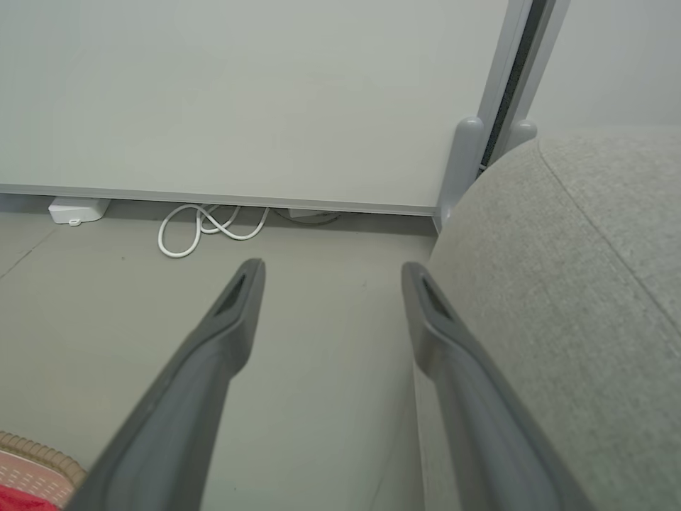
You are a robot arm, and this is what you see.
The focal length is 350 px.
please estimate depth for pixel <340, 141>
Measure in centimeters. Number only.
54.8

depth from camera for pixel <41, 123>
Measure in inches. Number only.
21.4

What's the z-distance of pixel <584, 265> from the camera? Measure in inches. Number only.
5.9

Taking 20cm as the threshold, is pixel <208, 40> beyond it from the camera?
yes

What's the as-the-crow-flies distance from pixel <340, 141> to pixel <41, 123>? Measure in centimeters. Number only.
49.4

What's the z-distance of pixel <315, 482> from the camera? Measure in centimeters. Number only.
36.5

